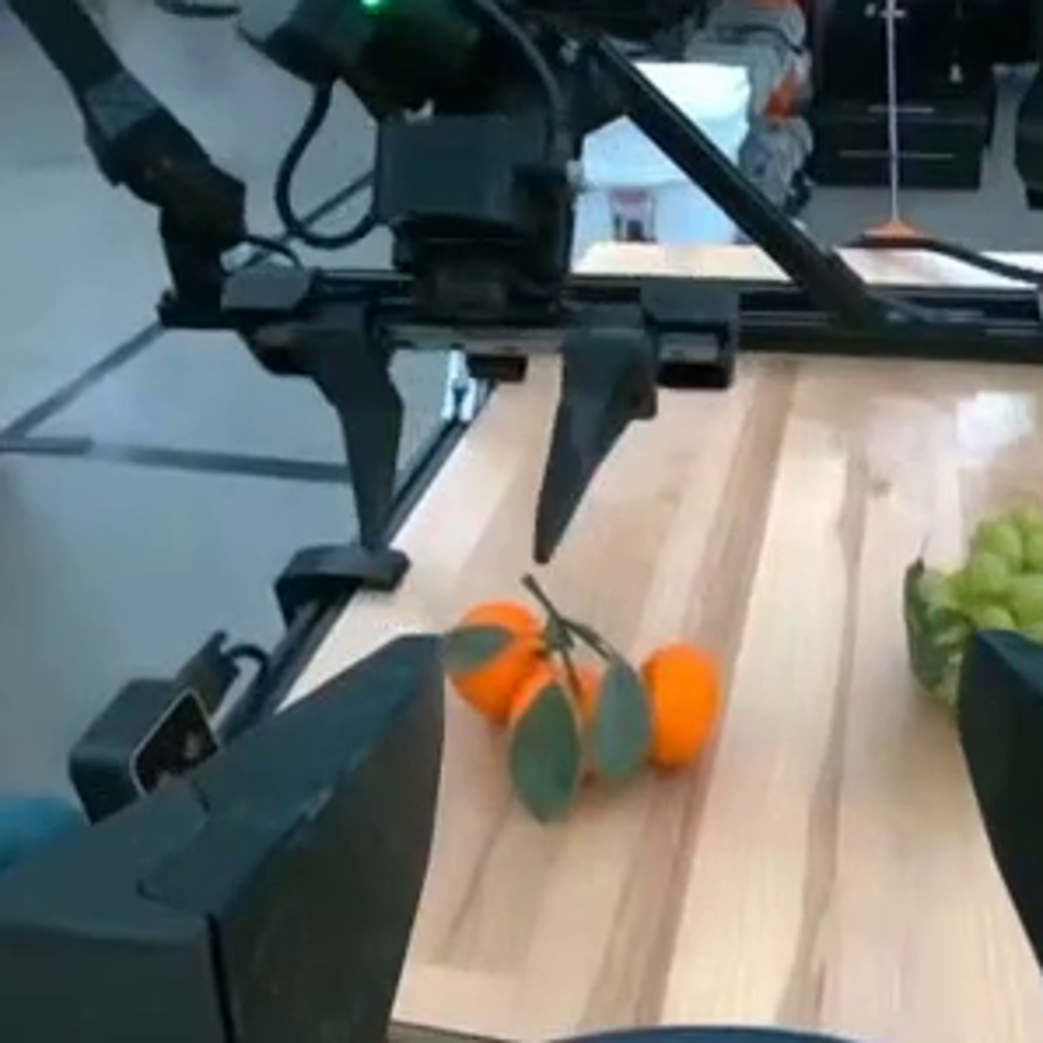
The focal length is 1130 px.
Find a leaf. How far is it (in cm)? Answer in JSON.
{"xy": [540, 743], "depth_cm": 40.3}
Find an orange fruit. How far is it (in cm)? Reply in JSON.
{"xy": [680, 670], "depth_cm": 41.7}
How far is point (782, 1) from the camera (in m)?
2.873
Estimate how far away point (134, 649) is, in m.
1.813
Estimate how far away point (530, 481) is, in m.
0.608
